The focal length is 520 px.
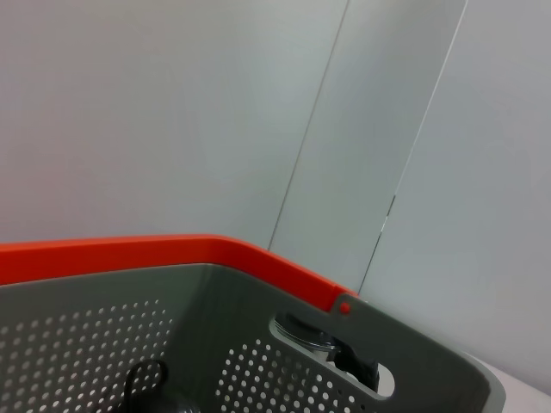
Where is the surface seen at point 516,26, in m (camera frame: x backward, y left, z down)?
(-0.854, -0.398, -0.298)

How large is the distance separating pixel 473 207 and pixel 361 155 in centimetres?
25.5

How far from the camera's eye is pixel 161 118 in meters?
0.444

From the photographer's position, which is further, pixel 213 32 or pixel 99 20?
pixel 213 32

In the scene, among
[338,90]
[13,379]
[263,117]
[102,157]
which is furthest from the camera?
[338,90]

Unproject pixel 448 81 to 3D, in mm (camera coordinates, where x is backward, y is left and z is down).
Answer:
(-918, -309, -225)

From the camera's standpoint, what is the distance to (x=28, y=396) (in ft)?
1.165

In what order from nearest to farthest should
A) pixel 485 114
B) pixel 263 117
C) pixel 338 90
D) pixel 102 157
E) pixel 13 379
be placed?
pixel 13 379
pixel 102 157
pixel 263 117
pixel 338 90
pixel 485 114

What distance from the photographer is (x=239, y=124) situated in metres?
0.531

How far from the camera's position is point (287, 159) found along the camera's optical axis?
24.84 inches

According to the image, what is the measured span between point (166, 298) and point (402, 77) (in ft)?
1.786

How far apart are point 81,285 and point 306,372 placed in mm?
193

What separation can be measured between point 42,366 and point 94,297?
0.179 ft

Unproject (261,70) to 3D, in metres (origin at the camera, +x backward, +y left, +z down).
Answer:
(-0.526, 0.009, -0.140)

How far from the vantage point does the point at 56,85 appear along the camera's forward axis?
359mm

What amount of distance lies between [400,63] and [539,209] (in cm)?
33.5

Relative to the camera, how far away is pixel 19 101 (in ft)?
1.131

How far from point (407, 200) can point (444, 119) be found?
6.24 inches

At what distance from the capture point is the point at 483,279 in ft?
2.983

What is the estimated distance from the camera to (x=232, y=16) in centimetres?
46.4

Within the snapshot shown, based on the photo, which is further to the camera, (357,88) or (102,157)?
(357,88)

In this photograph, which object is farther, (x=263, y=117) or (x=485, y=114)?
(x=485, y=114)

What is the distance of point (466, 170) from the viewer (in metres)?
0.912
